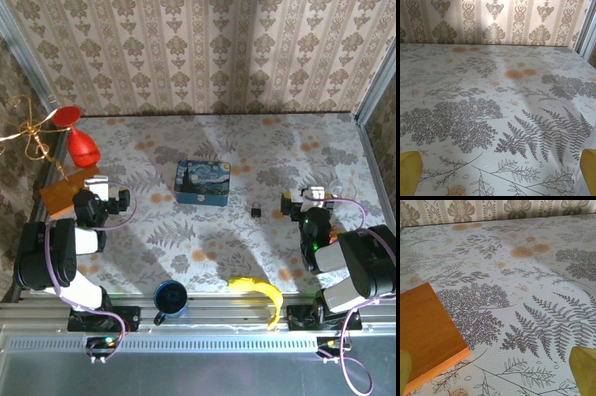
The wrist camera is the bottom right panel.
**Is the gripper going to be short of the orange board at (407, 326) even after moving 200 mm in the direction it points?**
Nope.

**What lateral correction lines the TCP up with the orange board at (407, 326) in mm?**
91 to the left

